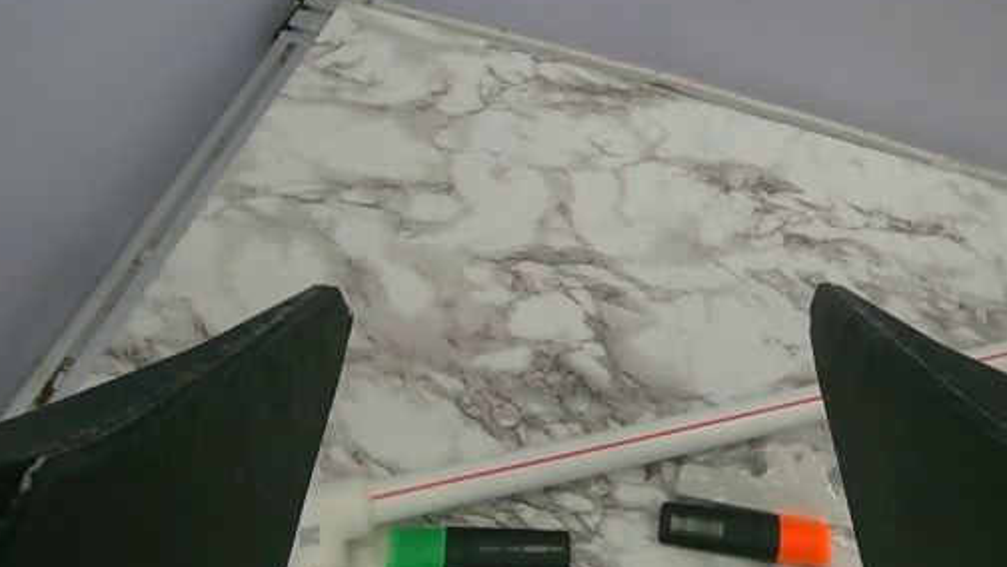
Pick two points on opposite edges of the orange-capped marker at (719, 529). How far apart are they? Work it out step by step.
Real size ≈ 10.6 cm
Opposite edges: (660, 521), (830, 546)
Size in pixels = √((830 - 660)² + (546 - 521)²) = 172 px
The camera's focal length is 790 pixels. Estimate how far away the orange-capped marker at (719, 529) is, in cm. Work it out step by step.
Distance = focal length × real size / size in pixels = 790 × 10.6 / 172 = 48.7 cm
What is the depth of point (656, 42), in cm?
69.0
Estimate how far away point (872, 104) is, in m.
0.688
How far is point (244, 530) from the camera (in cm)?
10.9
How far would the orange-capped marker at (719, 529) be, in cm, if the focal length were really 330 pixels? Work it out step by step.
Distance = focal length × real size / size in pixels = 330 × 10.6 / 172 = 20.3 cm
